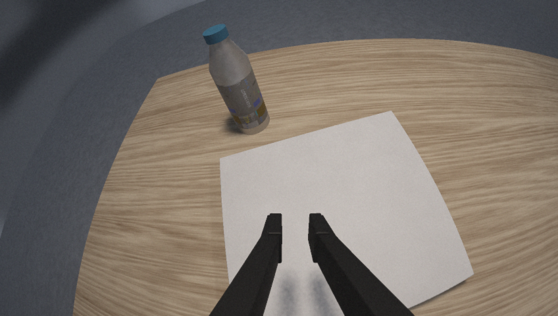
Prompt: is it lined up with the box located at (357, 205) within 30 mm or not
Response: No

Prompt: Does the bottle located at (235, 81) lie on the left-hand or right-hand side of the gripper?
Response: Left

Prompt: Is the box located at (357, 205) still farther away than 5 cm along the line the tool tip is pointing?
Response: Yes

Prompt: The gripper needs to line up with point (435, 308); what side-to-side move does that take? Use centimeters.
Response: Right by 15.8 cm

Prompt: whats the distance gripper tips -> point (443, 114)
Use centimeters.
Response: 32.5 cm

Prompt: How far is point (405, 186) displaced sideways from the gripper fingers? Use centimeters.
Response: Right by 13.3 cm

